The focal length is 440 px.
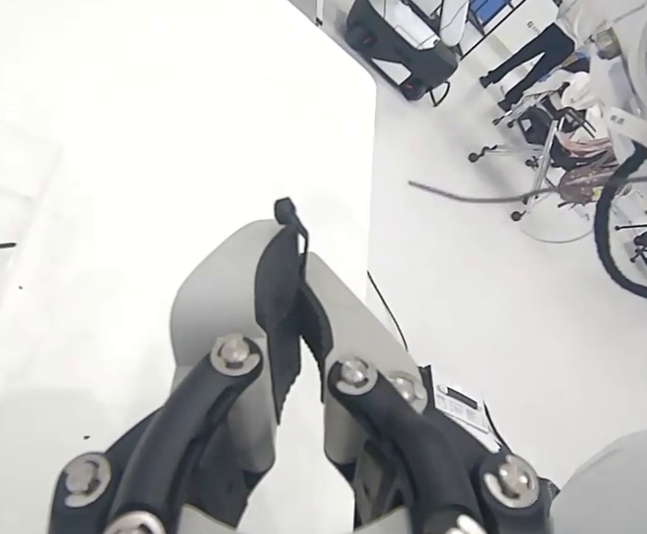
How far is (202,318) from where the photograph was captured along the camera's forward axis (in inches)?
3.79

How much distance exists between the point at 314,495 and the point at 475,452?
0.643 feet

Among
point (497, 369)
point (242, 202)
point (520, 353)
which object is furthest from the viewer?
point (520, 353)

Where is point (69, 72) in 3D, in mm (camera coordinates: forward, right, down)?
(283, -173, -133)

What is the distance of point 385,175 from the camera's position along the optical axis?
6.754ft

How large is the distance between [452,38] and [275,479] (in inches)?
110.15

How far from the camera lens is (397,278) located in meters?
1.717

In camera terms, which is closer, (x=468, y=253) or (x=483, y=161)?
(x=468, y=253)

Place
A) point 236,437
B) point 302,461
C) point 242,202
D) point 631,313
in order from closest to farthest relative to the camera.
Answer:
point 236,437, point 302,461, point 242,202, point 631,313

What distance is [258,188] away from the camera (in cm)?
35.7

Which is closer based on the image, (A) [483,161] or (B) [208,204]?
(B) [208,204]

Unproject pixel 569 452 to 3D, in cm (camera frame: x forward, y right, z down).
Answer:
(186.9, 101.3, 76.7)

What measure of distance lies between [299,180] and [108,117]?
0.170m

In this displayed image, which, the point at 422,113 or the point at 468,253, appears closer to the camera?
the point at 468,253

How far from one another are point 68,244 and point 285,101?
0.975 ft

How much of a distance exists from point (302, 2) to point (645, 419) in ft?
9.742

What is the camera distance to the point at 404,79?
2507mm

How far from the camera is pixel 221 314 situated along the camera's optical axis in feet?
0.319

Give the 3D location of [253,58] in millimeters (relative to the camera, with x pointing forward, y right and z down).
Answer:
(459, -74, -223)

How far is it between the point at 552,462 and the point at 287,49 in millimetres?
1864

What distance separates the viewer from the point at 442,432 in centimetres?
8.1

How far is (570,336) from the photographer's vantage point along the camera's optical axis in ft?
8.023

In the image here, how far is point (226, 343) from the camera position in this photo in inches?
3.48
